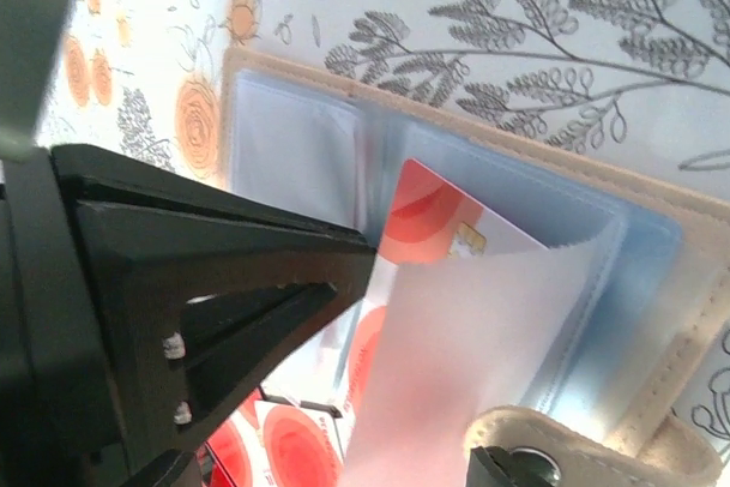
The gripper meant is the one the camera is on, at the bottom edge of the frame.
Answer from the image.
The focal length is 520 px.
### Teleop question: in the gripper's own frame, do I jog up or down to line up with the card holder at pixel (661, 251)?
For pointing at the card holder at pixel (661, 251), the required vertical shift in the tool frame is up.

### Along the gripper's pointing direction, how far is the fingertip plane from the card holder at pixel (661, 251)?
The along-axis distance from the fingertips to the card holder at pixel (661, 251) works out to 0.018 m.

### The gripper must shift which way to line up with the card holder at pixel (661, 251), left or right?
The side of the gripper that the card holder at pixel (661, 251) is on is the right.

